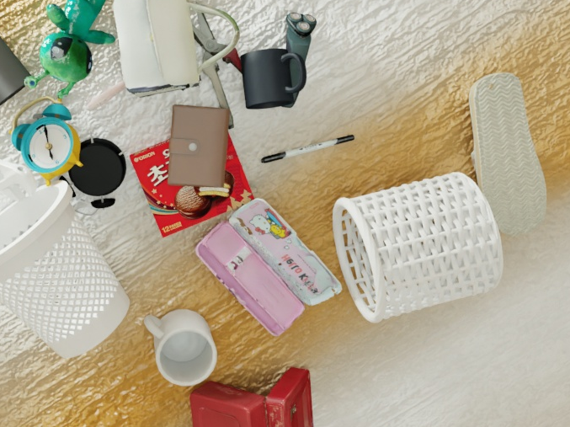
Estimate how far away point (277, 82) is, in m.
1.090
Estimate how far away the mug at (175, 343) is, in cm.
119.0
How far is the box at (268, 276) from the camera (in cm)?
120.4
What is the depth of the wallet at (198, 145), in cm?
115.0
